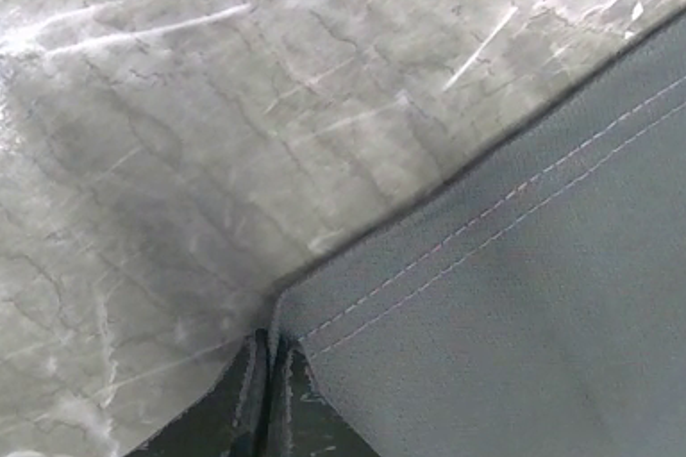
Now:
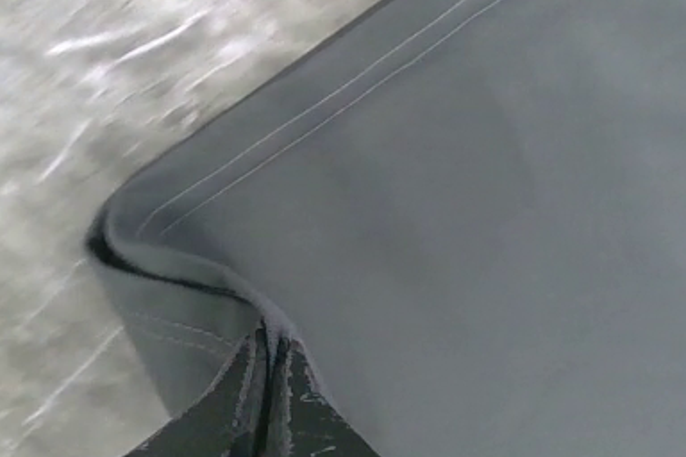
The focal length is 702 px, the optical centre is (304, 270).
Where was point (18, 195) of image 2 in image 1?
[412, 109]
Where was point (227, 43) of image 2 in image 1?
out of view
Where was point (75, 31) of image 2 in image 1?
out of view
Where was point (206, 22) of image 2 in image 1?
out of view
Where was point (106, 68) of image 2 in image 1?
out of view
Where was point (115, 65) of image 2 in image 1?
out of view
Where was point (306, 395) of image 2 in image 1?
on the gripper
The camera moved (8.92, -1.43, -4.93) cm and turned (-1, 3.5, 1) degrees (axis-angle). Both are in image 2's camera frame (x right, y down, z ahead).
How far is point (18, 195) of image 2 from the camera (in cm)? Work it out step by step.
Match in image 1: (412, 109)
Lens distortion: small
Corrected for the turn = (412, 109) rotated by (1, -3.5, -1) degrees = (366, 96)
Parallax in x = 366 - 18 = 348 px
Pixels from centre = 366 - 304 = 62 px
Depth = (focal length * move right - pixels from centre * move ahead) / parallax = (702 * 8.92 - 62 * (-4.93)) / 348 = (6261.84 - (-305.66)) / 348 = 6567.5 / 348 = 18.9 cm
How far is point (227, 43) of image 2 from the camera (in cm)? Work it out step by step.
Match in image 1: out of view, so can't triangulate
Estimated depth ≈ 18.8 cm
